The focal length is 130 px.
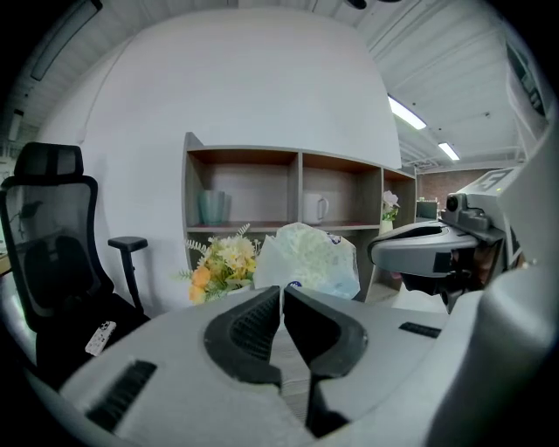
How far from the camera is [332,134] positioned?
1.514 feet

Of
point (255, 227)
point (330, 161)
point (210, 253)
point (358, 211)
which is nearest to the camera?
point (210, 253)

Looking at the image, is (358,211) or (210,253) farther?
(358,211)

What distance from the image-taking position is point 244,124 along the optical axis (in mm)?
407

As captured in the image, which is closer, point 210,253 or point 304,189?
point 210,253

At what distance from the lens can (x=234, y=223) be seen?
0.391 metres

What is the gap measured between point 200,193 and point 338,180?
0.500 meters

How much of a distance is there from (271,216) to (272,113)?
40.0cm

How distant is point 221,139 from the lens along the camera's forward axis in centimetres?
40.2

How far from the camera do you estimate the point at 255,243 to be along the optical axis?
325 millimetres

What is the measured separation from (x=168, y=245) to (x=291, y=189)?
50.9 cm

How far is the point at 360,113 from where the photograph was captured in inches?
18.51

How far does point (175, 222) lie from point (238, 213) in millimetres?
248

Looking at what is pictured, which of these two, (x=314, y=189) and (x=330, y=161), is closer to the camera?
(x=330, y=161)

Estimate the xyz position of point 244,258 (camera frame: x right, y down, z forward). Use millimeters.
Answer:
(-69, 71, 251)

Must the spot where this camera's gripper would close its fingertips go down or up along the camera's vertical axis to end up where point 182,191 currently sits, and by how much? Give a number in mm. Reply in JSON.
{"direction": "up", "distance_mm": 135}

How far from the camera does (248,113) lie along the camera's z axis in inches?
15.82

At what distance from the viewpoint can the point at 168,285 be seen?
0.438 meters

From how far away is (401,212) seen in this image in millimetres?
502

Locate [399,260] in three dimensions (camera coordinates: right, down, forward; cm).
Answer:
(11.0, 3.4, 9.4)

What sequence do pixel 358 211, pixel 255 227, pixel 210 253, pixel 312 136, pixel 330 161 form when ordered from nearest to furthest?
pixel 210 253 → pixel 255 227 → pixel 330 161 → pixel 312 136 → pixel 358 211

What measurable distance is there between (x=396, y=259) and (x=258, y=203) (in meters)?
0.417

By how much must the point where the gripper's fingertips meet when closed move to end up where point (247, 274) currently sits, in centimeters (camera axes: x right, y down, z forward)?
(-7.2, 4.9, 13.8)

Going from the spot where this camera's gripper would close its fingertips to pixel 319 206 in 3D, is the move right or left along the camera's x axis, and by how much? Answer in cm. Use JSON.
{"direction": "right", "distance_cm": 10.9}

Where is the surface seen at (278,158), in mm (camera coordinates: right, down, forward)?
(-5, -199, 381)

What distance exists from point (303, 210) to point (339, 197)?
0.218 meters

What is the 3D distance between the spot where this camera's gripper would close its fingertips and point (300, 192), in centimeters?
27.3
